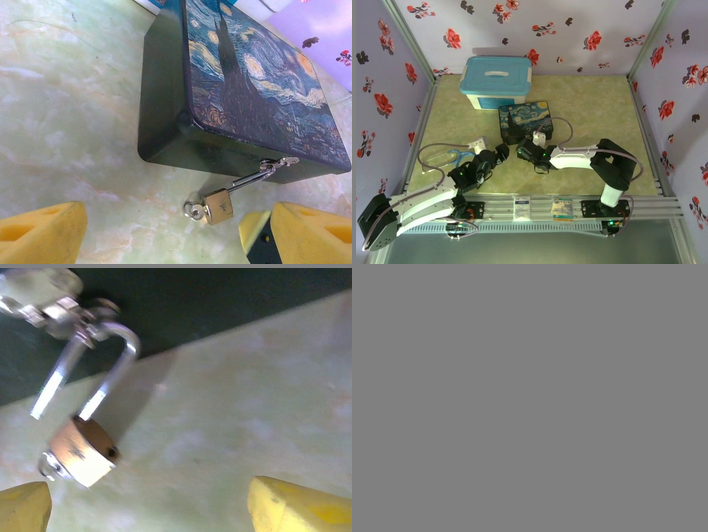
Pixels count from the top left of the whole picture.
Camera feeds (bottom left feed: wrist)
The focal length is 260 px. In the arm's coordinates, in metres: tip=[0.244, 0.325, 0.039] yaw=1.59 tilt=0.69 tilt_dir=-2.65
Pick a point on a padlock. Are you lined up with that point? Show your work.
Padlock: at (82, 457)
Where the gripper would land if lowered straight down: (170, 478)
Error right in the picture ≈ -0.036 m
Error up in the picture ≈ 0.011 m
Picture right, in the arm's axes = (cos(yaw), sin(yaw)) = (cos(1.59), sin(1.59)) = (-0.019, 1.000)
Picture up, in the arm's axes = (-sin(yaw), cos(yaw)) = (-1.000, -0.019)
Move = error right × picture right + error up × picture up = -0.036 × (-0.019, 1.000) + 0.011 × (-1.000, -0.019) = (-0.010, -0.036) m
Target = tip + move = (0.244, 0.325) + (-0.010, -0.036) = (0.234, 0.289) m
Distance to move = √((-0.010)² + (-0.036)²) = 0.037 m
Lined up (within 0.02 m)? 0.037 ≥ 0.02, so no
